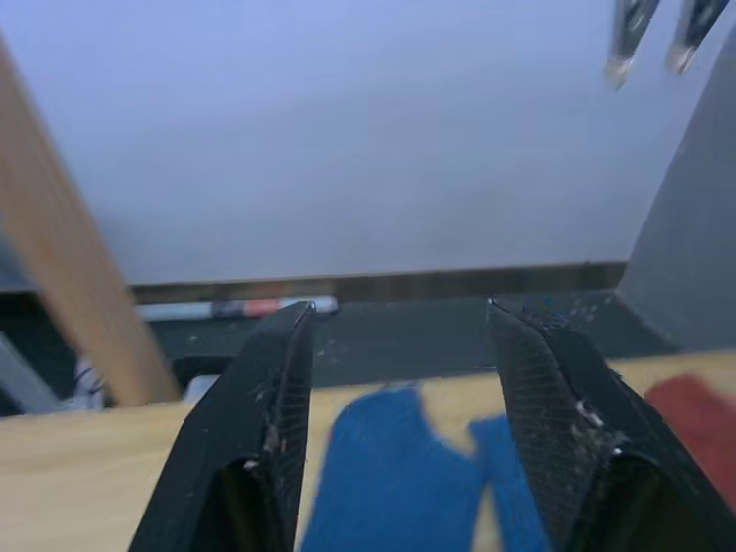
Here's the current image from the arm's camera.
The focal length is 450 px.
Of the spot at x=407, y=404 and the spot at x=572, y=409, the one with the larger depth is the spot at x=407, y=404.
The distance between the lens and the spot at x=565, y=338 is 3.0 in.
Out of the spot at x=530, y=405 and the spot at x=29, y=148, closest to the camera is the spot at x=530, y=405.
